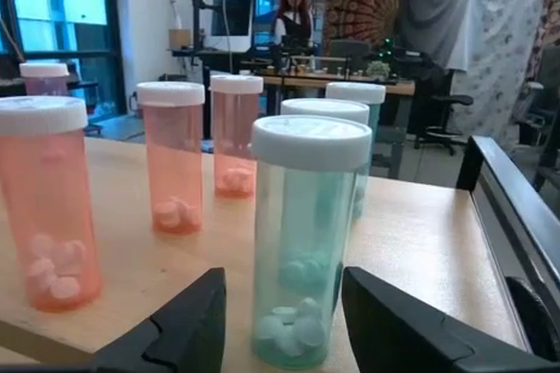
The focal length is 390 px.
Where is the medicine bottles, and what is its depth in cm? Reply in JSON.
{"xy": [308, 238], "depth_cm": 8.8}
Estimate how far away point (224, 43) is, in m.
3.18
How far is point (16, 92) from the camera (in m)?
2.27
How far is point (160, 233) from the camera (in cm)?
17.1
